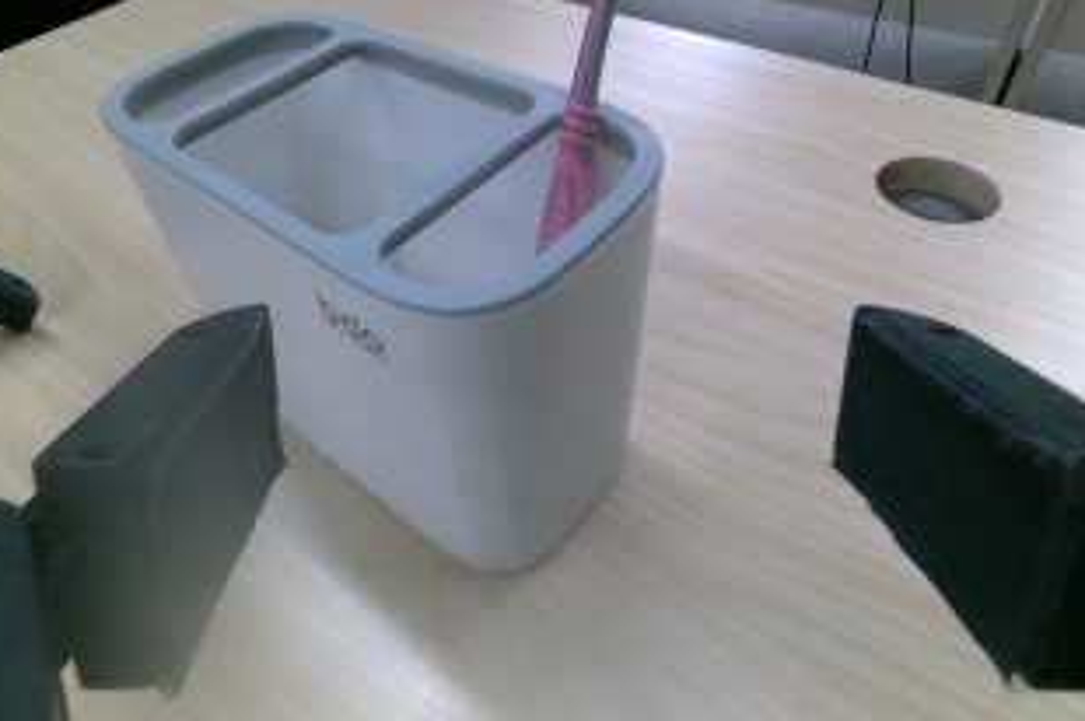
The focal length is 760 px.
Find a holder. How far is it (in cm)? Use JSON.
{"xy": [453, 390], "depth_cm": 15.6}
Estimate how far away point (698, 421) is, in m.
0.255
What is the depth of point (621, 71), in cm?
43.5
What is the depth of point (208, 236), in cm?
19.5
